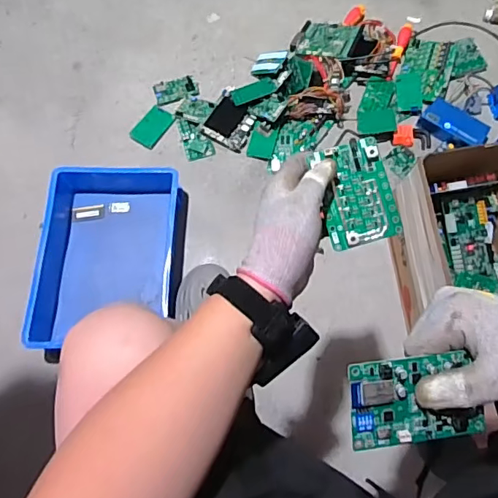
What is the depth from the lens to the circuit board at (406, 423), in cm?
34.4
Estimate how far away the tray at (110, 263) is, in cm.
101.3
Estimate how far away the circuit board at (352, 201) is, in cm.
48.3
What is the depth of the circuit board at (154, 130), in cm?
118.1
